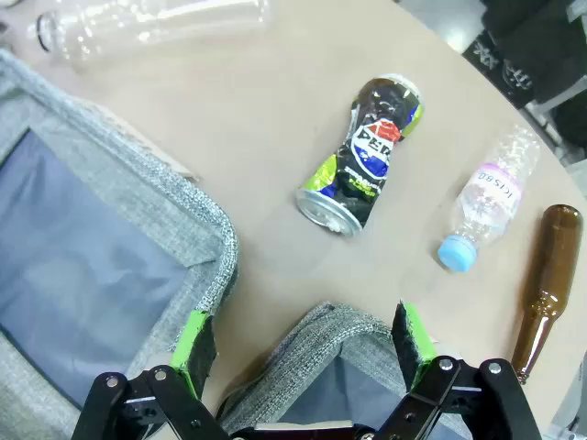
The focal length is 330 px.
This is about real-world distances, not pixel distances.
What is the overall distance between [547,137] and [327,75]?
148.7cm

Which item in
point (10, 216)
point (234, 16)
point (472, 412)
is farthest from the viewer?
point (234, 16)

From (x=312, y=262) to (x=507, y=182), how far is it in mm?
183

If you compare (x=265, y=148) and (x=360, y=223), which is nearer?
(x=360, y=223)

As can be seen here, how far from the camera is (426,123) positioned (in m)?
0.295

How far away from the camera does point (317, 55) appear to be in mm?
289

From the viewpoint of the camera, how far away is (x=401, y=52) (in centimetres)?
30.3

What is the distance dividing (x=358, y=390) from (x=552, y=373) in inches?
10.37

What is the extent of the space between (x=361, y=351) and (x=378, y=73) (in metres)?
0.254

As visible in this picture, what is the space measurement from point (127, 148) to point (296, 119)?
5.96 inches

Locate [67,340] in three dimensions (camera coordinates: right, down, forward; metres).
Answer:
(-0.187, 0.094, 0.219)

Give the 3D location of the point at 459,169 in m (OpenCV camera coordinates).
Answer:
(0.160, -0.056, 0.293)

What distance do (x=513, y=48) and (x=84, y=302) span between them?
3.655 ft

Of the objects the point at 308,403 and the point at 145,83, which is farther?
the point at 145,83

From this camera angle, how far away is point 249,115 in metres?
0.272

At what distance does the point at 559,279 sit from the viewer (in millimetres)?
249

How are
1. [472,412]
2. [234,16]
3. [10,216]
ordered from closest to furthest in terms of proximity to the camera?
1. [472,412]
2. [10,216]
3. [234,16]

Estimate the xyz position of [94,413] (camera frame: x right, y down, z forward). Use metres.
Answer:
(-0.058, 0.054, 0.073)

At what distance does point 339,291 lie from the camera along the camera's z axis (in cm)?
26.2

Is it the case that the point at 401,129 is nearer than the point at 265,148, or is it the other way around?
the point at 401,129

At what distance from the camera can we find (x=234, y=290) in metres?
0.249

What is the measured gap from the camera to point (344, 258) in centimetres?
26.6

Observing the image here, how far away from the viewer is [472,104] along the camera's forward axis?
1.010ft
